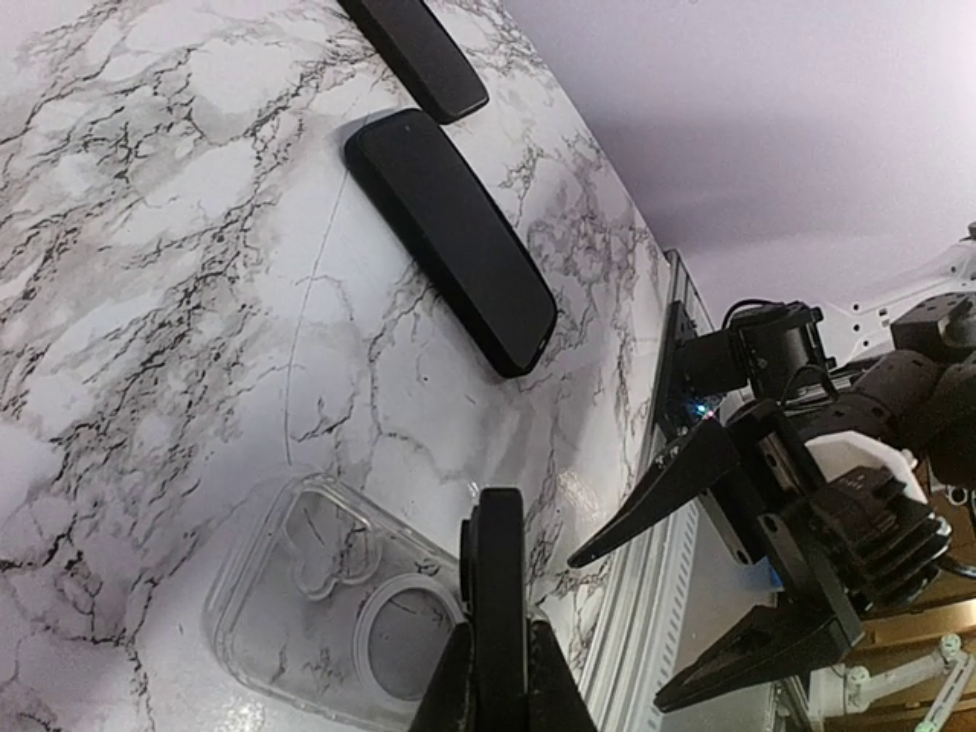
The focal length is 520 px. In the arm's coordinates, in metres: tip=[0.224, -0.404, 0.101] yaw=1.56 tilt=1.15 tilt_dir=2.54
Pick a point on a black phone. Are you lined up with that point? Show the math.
Black phone: at (415, 176)
Going straight down, the gripper lands at: (286, 617)
Offset right in the image ~ 0.028 m
Offset up in the image ~ 0.200 m
Image right, in the arm's axes = (cos(yaw), sin(yaw)) = (cos(1.56), sin(1.56)) = (0.011, 1.000)
Image up, in the arm's axes = (-sin(yaw), cos(yaw)) = (-1.000, 0.011)
Move = offset right * image right + offset up * image up = 0.028 * (0.011, 1.000) + 0.200 * (-1.000, 0.011) = (-0.200, 0.030) m
New position = tip + move = (0.224, -0.404) + (-0.200, 0.030) = (0.024, -0.374) m
Distance to move = sqrt((-0.200)**2 + 0.030**2) = 0.202 m
Lined up (within 0.02 m)? 0.202 >= 0.02, so no
